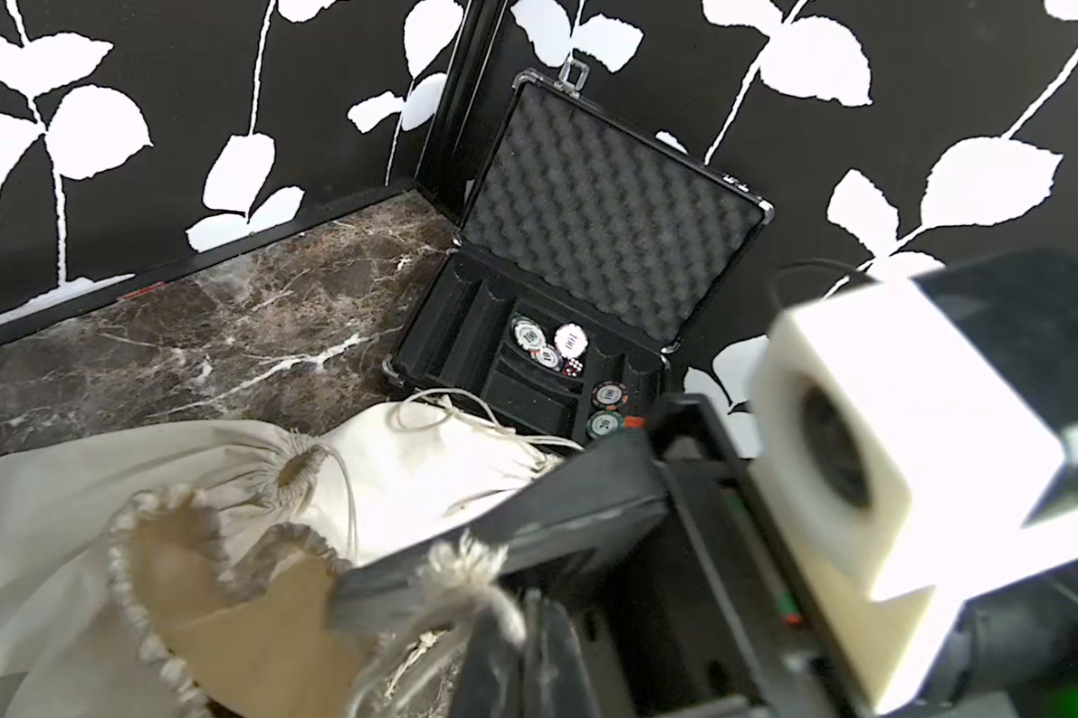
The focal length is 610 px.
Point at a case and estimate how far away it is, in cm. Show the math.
Position in the image: (606, 233)
Opposite edges: (462, 225), (682, 335)
Size in the image = sqrt((682 - 462)^2 + (335 - 225)^2) = 246 px
Physical size ≈ 29.6 cm
Distance = focal length * physical size / size in the image = 610 * 29.6 / 246 = 73.4 cm
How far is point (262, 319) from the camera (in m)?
0.597
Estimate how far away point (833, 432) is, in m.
0.095
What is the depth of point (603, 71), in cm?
71.9
